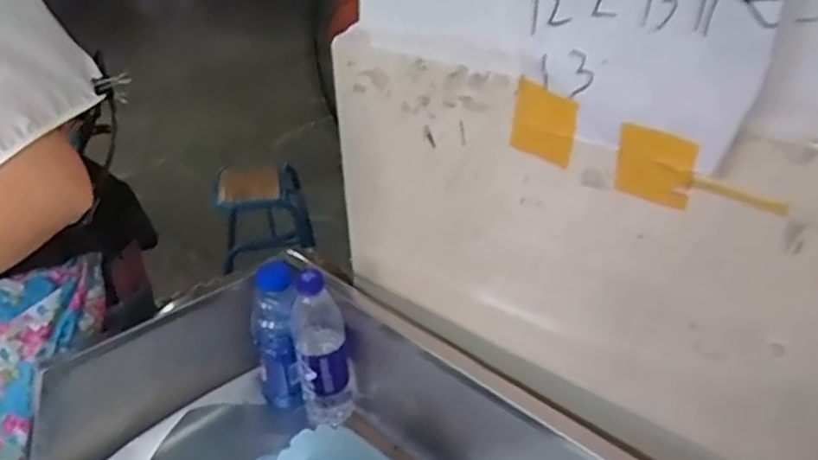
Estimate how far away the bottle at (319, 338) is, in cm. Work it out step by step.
Endpoints: (307, 269), (336, 427)
Actual size: about 20.1 cm
Size in the image = sqrt((336 - 307)^2 + (427 - 269)^2) = 161 px
Focal length: about 690 px
Depth = focal length * actual size / size in the image = 690 * 20.1 / 161 = 86.1 cm
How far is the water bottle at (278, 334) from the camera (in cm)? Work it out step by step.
Endpoints: (270, 260), (279, 408)
Actual size: about 19.2 cm
Size in the image = sqrt((279 - 270)^2 + (408 - 260)^2) = 148 px
Depth = focal length * actual size / size in the image = 690 * 19.2 / 148 = 89.5 cm
